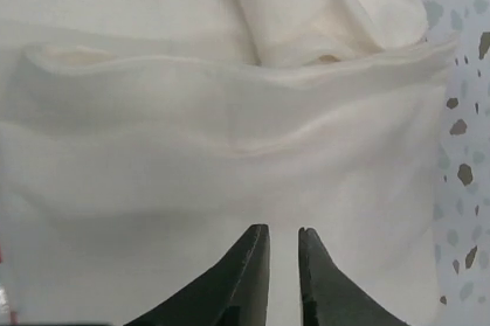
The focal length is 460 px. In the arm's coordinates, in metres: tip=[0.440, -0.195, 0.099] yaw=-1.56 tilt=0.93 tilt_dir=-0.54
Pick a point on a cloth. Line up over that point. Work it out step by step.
Cloth: pixel (219, 168)
Spot straight below the gripper: (190, 200)
Gap right in the picture ≈ 0.012 m
Gap up in the picture ≈ 0.014 m
Picture right, in the arm's axes = (cos(yaw), sin(yaw)) = (cos(-1.56), sin(-1.56)) = (0.011, -1.000)
Picture up, in the arm's axes = (-sin(yaw), cos(yaw)) = (1.000, 0.011)
Move = gap right × picture right + gap up × picture up = 0.012 × (0.011, -1.000) + 0.014 × (1.000, 0.011) = (0.014, -0.012) m
New position = tip + move = (0.440, -0.195) + (0.014, -0.012) = (0.454, -0.207) m
Length of the move = √(0.014² + (-0.012)²) = 0.018 m
Already lined up (within 0.02 m)? 0.018 < 0.02, so yes
